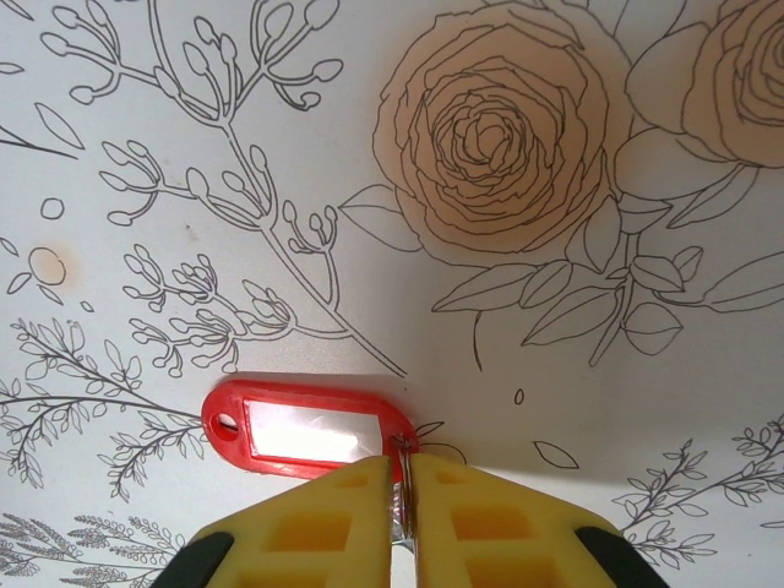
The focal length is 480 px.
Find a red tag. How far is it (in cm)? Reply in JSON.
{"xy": [273, 428], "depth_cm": 10.4}
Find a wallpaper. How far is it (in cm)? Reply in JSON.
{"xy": [494, 214], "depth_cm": 8.0}
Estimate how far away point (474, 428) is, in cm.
9.6
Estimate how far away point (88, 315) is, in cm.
10.6
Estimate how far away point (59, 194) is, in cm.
9.6
